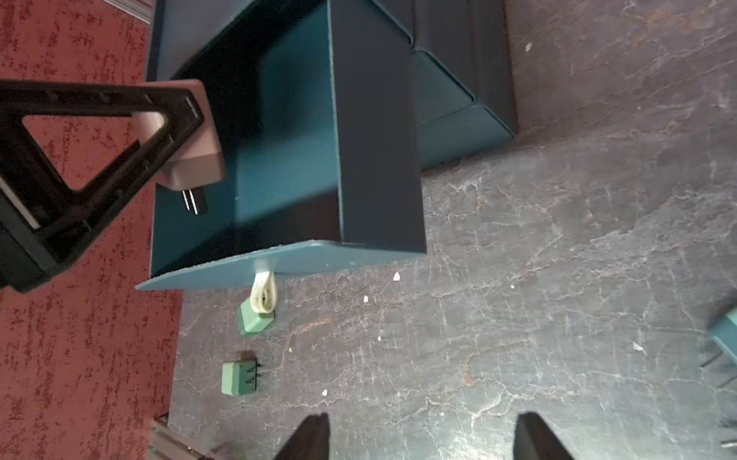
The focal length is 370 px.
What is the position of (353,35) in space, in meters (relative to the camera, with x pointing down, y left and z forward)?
(-0.078, 0.005, 0.160)

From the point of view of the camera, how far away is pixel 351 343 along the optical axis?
1.366 ft

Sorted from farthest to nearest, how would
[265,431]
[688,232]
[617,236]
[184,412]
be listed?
[184,412], [265,431], [617,236], [688,232]

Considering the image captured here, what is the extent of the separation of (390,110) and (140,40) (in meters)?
0.810

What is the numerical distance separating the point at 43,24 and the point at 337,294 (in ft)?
2.212

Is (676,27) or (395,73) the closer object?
(395,73)

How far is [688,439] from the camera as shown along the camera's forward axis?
204 mm

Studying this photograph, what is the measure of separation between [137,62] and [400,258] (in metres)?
0.815

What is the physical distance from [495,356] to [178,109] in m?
0.272

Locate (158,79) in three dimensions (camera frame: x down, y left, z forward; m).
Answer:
(-0.096, 0.140, 0.271)

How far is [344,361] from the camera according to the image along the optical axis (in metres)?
0.419

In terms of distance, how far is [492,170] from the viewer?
12.76 inches

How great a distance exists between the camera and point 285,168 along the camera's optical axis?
27.1 centimetres

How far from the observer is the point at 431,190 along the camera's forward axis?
14.54 inches

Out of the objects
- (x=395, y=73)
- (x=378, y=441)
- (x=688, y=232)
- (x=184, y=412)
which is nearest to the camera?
(x=395, y=73)

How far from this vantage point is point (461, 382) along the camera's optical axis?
0.316 metres

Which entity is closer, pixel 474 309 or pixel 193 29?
pixel 193 29

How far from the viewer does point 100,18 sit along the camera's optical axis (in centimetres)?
73.8

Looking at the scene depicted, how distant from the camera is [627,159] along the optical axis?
248 millimetres

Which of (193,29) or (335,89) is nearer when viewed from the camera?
(335,89)

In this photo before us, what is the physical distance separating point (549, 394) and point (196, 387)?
573 millimetres

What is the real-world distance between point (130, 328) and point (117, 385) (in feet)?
0.294

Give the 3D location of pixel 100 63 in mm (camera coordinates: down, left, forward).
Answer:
(-281, 475, 732)
